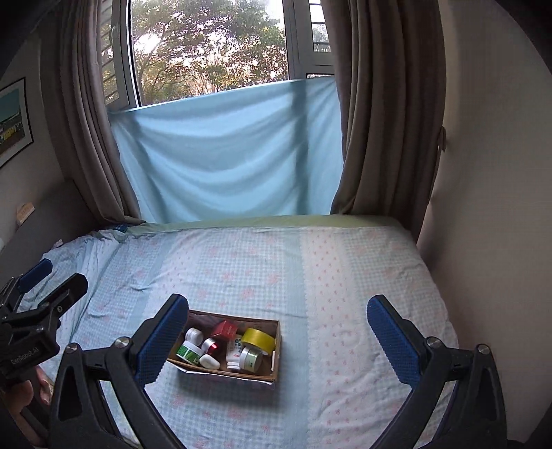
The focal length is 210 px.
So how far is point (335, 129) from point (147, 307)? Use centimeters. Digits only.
113.2

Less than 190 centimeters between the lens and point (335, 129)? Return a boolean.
true

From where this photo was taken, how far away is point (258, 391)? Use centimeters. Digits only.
45.3

